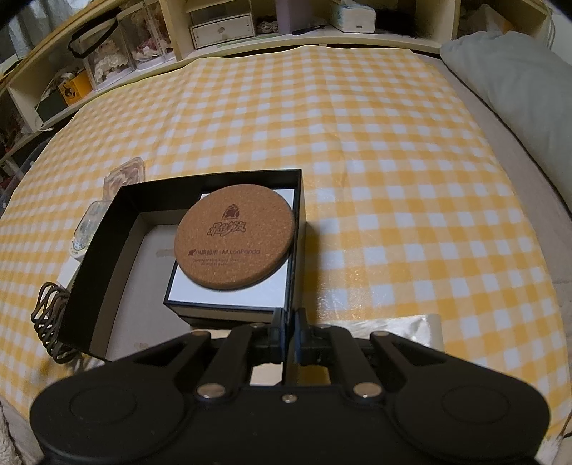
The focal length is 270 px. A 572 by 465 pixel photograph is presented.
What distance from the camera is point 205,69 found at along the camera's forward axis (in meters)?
0.468

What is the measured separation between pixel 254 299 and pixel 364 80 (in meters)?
0.435

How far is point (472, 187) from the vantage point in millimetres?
267

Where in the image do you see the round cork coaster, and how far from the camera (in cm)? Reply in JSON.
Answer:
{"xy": [236, 236], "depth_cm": 19.5}

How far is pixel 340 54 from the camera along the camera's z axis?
0.460 m

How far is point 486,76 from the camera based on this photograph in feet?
1.077

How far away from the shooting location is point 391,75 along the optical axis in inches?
16.13

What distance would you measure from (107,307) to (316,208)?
0.242m

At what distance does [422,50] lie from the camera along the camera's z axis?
47.1 cm

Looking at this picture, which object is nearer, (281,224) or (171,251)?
(281,224)

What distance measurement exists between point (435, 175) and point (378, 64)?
0.327 meters

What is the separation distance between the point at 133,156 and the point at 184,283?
31.1cm

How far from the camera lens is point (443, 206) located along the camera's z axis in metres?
0.257

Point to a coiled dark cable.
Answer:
(50, 322)

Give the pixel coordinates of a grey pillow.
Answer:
[518, 82]

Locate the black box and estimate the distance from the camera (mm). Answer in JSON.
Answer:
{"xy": [107, 247], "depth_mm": 223}

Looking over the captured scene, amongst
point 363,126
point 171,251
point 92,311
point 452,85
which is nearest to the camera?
point 92,311

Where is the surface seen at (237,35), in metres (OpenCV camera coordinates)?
(-0.147, -0.573, 0.535)

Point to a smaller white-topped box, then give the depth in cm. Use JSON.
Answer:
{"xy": [186, 286], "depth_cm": 18.6}

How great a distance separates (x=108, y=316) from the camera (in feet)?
0.712

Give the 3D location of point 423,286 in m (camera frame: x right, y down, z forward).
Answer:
(0.117, 0.034, 0.215)

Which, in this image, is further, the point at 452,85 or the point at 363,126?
the point at 452,85
